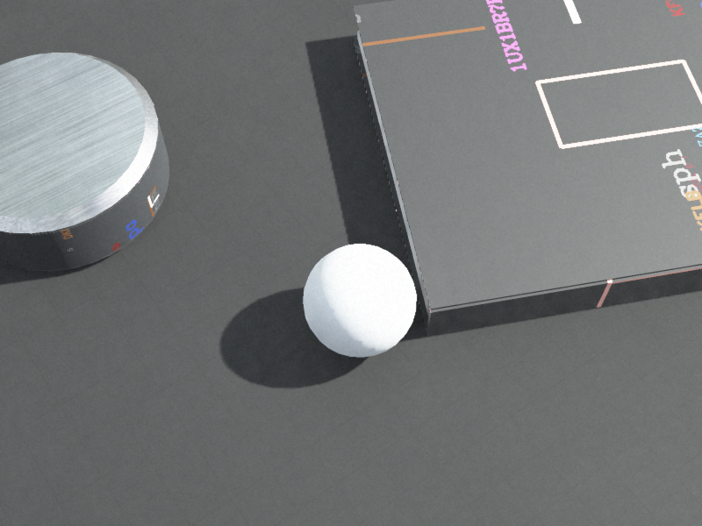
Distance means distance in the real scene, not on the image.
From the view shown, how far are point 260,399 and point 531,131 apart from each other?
5.82 inches

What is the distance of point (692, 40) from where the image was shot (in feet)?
1.306

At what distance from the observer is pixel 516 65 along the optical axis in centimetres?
39.1

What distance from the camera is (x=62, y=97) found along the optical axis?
363 millimetres

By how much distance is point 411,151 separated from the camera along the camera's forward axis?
36.9cm

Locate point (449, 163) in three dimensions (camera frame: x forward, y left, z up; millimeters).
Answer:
(366, -38, 38)

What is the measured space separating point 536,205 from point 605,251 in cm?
3.0

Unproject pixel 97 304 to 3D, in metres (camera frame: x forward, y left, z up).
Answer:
(0.358, 0.095, -0.016)

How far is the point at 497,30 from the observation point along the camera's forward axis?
401 millimetres

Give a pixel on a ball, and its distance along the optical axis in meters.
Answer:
(359, 301), 0.316 meters

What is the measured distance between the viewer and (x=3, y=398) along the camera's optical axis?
0.339 metres

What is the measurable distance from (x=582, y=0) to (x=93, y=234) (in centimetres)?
22.7

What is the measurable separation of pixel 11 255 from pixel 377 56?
6.47 inches

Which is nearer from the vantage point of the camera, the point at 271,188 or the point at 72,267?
the point at 72,267

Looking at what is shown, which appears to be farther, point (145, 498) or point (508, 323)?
point (508, 323)

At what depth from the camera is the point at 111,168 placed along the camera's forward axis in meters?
0.346

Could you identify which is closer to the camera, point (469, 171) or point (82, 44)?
point (469, 171)

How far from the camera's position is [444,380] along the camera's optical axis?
34.3 centimetres
